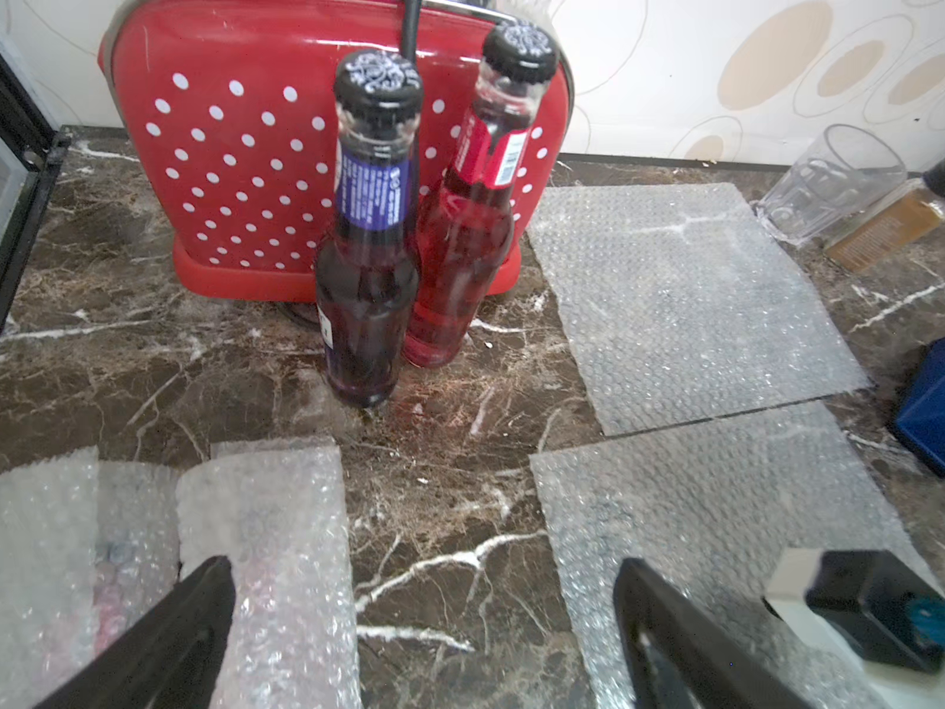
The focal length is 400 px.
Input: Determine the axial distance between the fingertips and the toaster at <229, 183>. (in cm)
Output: About 18 cm.
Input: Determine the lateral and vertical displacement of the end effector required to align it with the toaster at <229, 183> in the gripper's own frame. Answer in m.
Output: Left: 0.11 m, up: 0.07 m.
